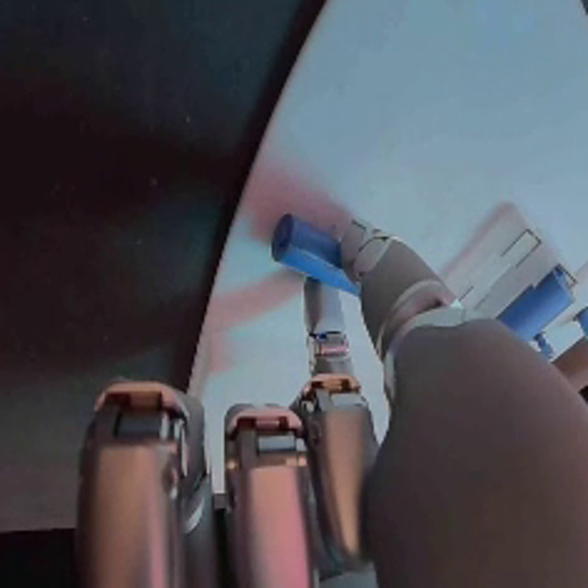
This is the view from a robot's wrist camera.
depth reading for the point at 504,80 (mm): 95
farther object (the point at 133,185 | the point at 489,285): point at 489,285
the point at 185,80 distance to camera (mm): 90
